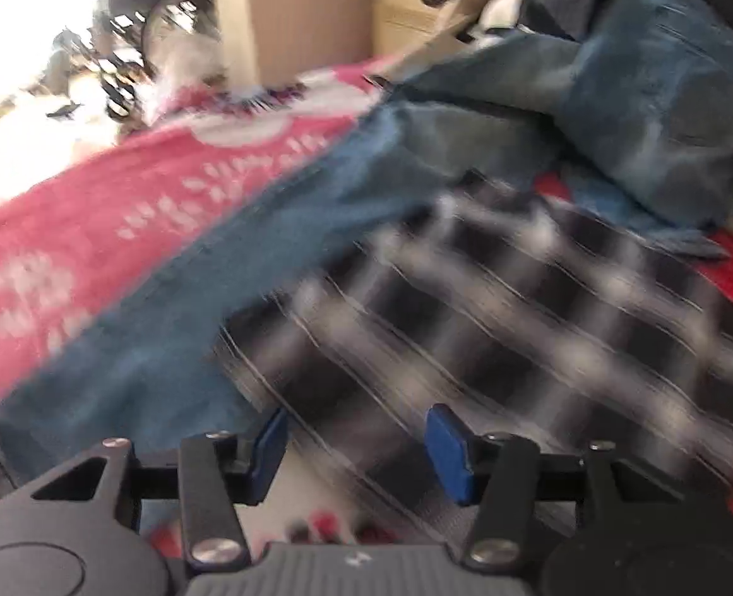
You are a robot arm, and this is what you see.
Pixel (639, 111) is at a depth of 328 mm.
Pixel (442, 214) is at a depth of 304 mm.
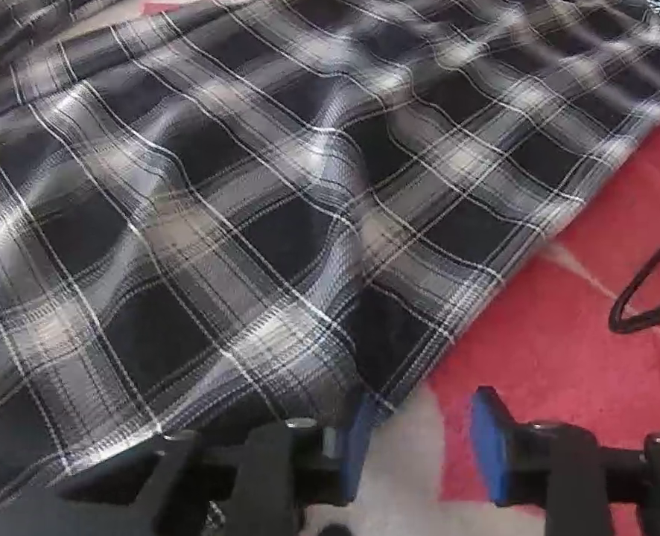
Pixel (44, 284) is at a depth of 184 mm.
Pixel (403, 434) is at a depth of 160 mm.
